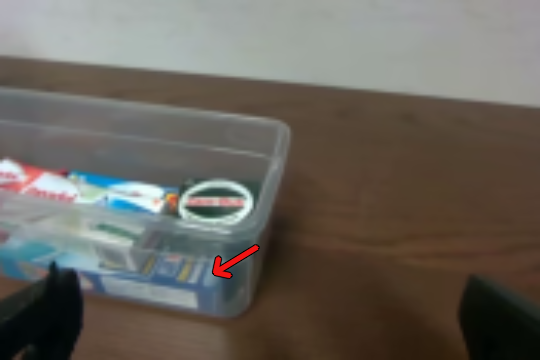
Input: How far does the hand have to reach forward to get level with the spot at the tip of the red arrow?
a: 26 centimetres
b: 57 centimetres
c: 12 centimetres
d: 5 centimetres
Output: c
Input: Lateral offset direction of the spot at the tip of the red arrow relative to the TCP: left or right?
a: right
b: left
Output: b
